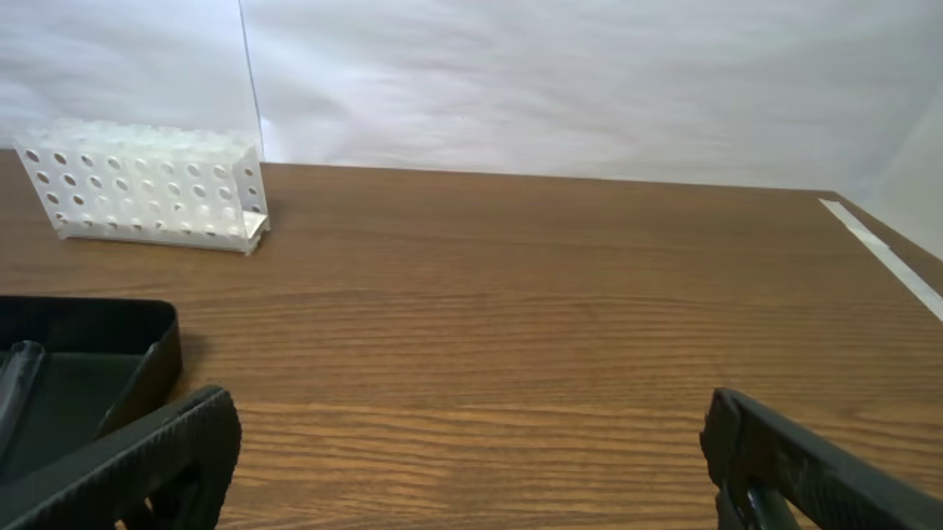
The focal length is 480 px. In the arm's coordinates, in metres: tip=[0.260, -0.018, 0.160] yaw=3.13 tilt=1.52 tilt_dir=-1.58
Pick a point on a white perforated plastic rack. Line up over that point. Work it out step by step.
White perforated plastic rack: at (139, 183)
Going straight down, the gripper lands: below the picture
Error right in the picture: about -0.293 m
Error up in the picture: about 0.327 m
Picture right, in the arm's axes = (cos(yaw), sin(yaw)) = (cos(3.13), sin(3.13)) = (-1.000, 0.012)
Picture up, in the arm's axes = (-sin(yaw), cos(yaw)) = (-0.012, -1.000)
Move = error right * picture right + error up * picture up = -0.293 * (-1.000, 0.012) + 0.327 * (-0.012, -1.000) = (0.289, -0.331) m
New position = tip + move = (0.260, -0.018) + (0.289, -0.331) = (0.549, -0.349) m
Distance to move = sqrt(0.289^2 + (-0.331)^2) = 0.439 m
Already lined up (within 0.02 m)? 0.439 >= 0.02, so no
